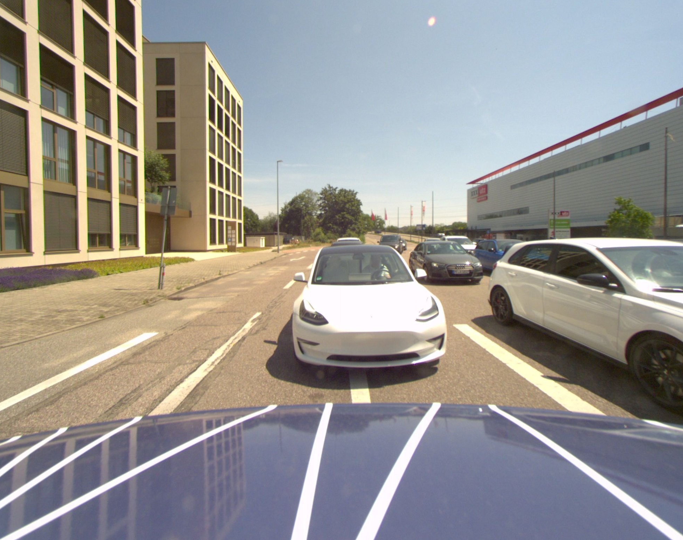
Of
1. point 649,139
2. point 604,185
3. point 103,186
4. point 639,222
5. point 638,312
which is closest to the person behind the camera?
point 638,312

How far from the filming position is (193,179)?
33.7 metres

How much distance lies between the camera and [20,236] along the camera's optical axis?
13.9m

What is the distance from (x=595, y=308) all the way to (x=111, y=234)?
2350 centimetres

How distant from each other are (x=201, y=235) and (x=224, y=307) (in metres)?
29.1

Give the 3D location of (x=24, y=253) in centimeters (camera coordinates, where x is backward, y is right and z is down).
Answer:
(-1397, -1454, -80)

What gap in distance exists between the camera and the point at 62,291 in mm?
10565

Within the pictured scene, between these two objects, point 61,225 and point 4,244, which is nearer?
point 4,244

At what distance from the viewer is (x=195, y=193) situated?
33.8 m

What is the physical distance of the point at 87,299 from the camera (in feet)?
31.0

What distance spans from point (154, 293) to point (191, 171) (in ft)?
91.3

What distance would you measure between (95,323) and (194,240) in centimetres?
2960

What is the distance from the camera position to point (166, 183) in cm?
3224

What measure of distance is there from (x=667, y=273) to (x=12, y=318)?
12151mm

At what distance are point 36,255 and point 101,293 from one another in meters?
7.71

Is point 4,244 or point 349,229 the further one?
point 349,229

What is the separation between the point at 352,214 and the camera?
3006 inches

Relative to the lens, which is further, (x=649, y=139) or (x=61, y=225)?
(x=649, y=139)

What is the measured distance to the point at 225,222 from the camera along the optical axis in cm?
3997

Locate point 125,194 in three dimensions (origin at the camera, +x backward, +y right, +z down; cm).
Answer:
(-2064, -1472, -514)

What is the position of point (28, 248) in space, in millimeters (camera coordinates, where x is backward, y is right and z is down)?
(-14027, -14439, -1003)

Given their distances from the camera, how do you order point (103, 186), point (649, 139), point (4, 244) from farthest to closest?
point (649, 139)
point (103, 186)
point (4, 244)

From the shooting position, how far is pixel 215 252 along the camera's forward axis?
113 ft
